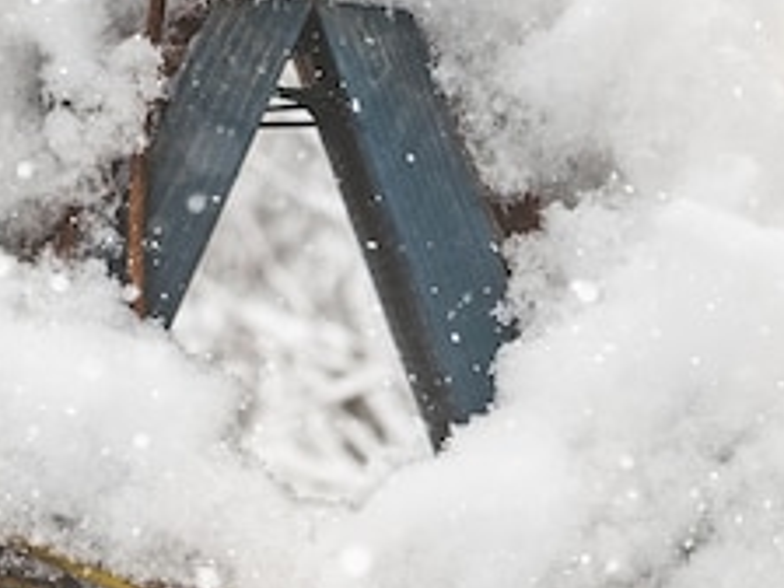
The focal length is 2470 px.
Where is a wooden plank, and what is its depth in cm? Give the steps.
Position in the image: (411, 204)
Endpoints: (348, 5), (474, 414)
Size in pixels = √((474 − 348)² + (414 − 5)²) = 428 px
Actual size ≈ 10.4 cm
Distance from the camera = focal length × actual size ÷ size in pixels = 2470 × 10.4 ÷ 428 = 60.0 cm
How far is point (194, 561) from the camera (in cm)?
55.7
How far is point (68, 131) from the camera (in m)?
0.594
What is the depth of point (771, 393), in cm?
58.3
